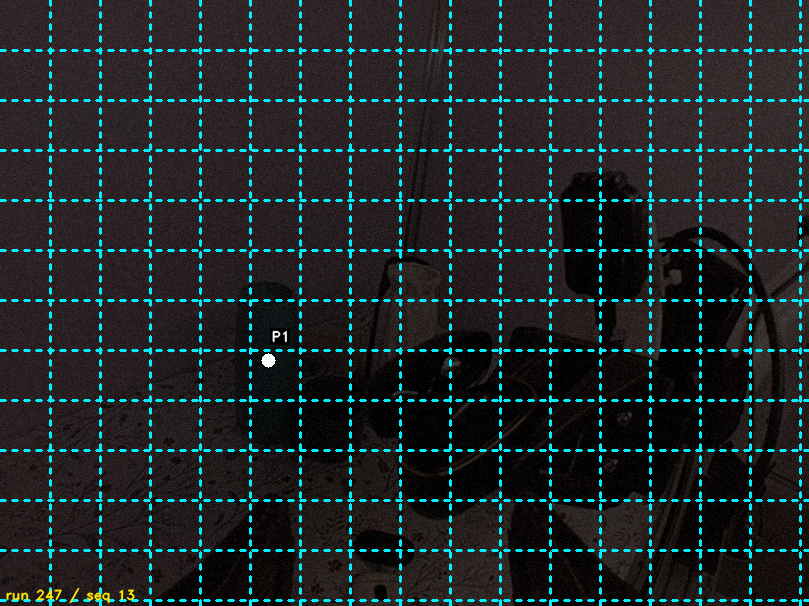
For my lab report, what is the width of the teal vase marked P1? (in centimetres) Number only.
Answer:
8.2
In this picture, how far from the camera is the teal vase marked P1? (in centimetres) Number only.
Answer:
49.8
